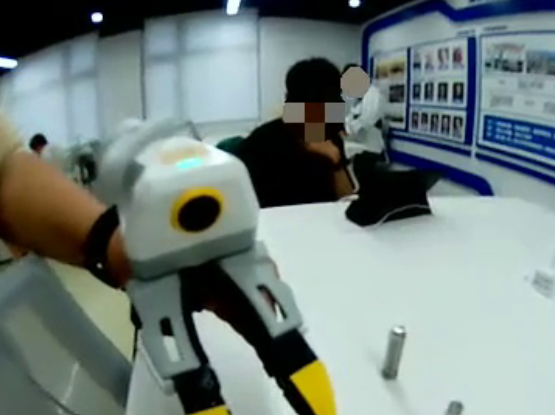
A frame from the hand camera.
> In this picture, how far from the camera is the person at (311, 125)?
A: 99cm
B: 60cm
A
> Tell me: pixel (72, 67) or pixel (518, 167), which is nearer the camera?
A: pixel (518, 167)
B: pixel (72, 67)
A
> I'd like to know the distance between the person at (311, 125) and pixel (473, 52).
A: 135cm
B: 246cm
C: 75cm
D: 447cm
B
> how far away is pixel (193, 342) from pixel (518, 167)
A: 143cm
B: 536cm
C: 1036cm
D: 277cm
D
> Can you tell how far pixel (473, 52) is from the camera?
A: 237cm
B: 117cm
A
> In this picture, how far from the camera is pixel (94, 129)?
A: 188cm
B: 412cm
B
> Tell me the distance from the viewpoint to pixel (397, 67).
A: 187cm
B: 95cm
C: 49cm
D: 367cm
D
